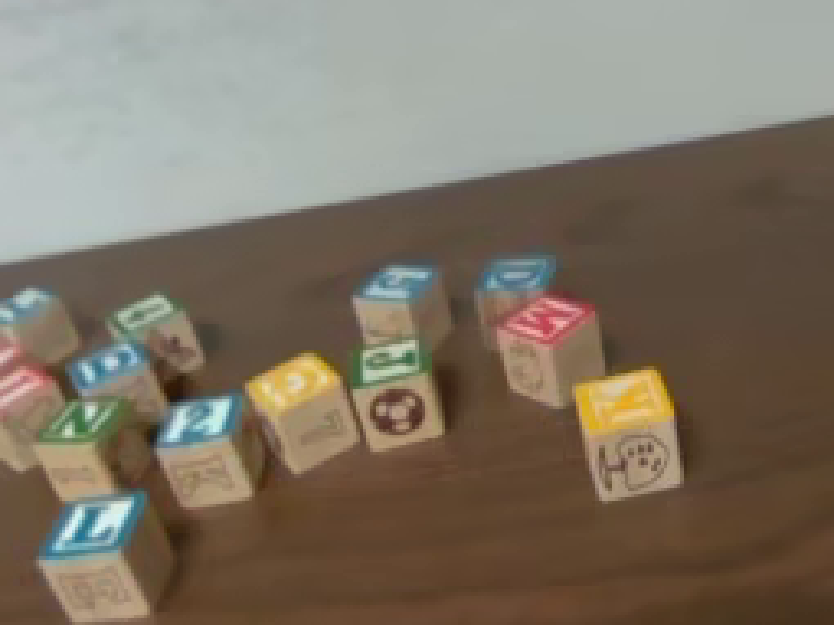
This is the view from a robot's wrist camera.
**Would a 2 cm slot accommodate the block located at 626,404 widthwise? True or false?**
false

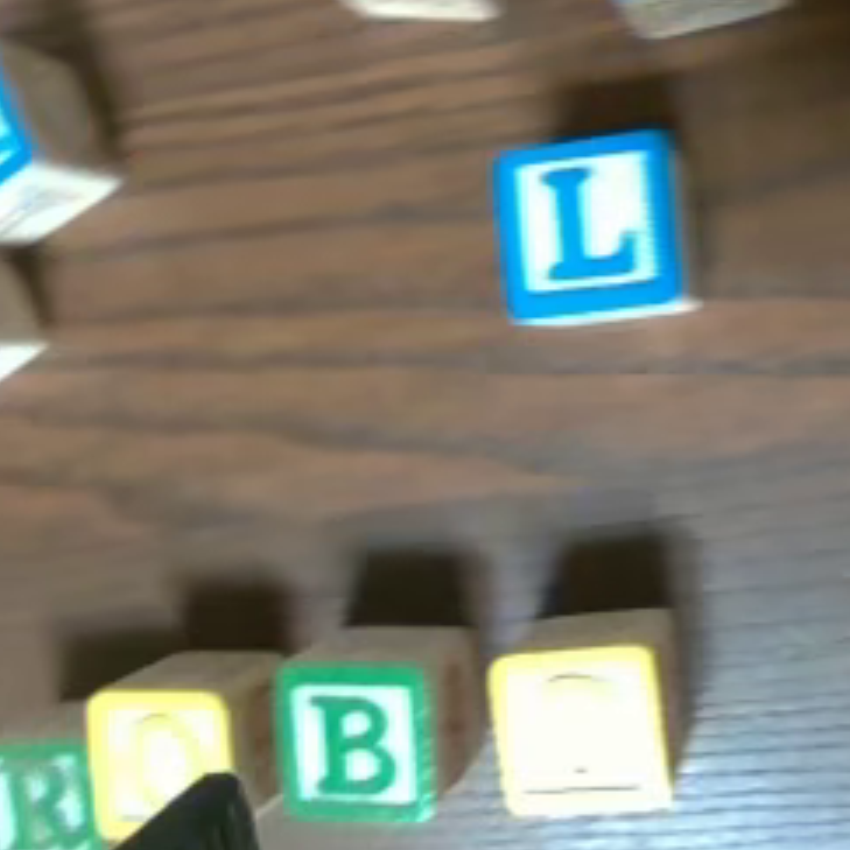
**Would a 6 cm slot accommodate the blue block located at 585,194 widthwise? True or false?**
true

